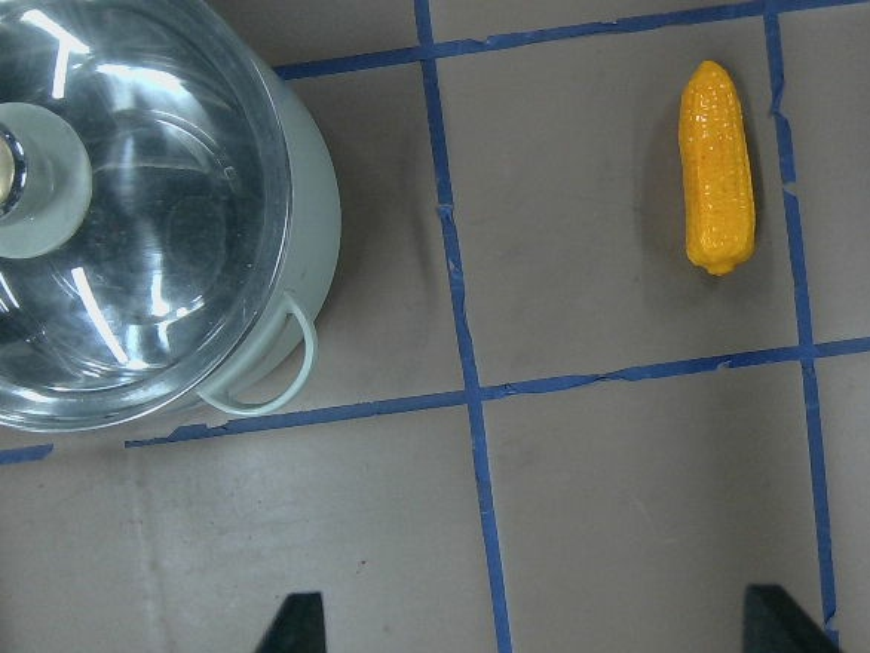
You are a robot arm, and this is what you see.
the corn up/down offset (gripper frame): up: 13.9 cm
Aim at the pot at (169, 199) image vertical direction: up
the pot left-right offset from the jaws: left: 18.0 cm
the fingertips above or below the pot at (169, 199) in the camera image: below
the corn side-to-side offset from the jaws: right: 14.0 cm
